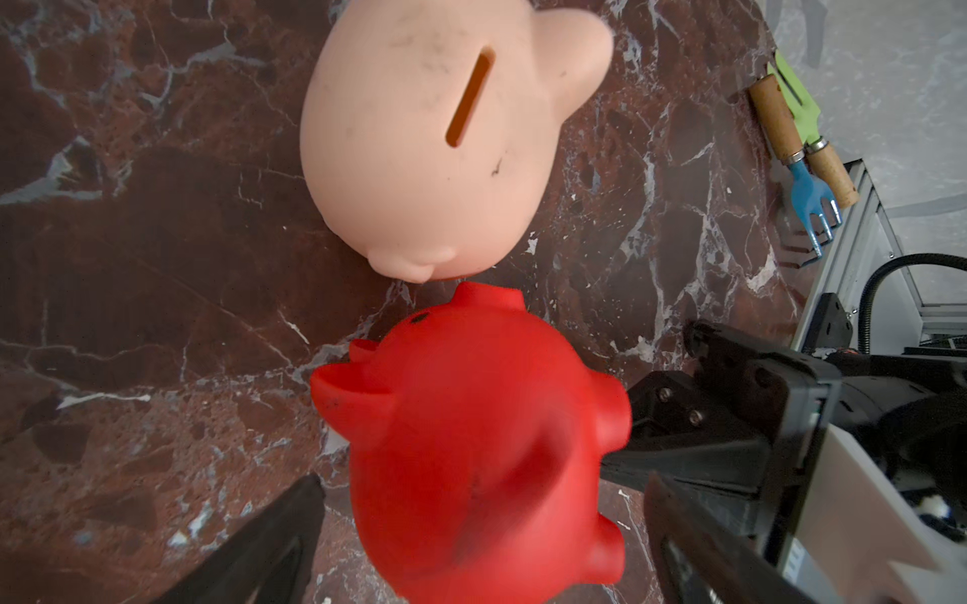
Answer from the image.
Compute the lateral displacement of the peach-tan plastic piggy bank from the center of the fingertips.
Answer:
Left: 1.0 cm
wrist view, how much up or down to line the jaws with the peach-tan plastic piggy bank?
Answer:
Up: 9.6 cm
How much more forward travel do the fingers need to be level with the peach-tan plastic piggy bank?
Answer:
5.2 cm
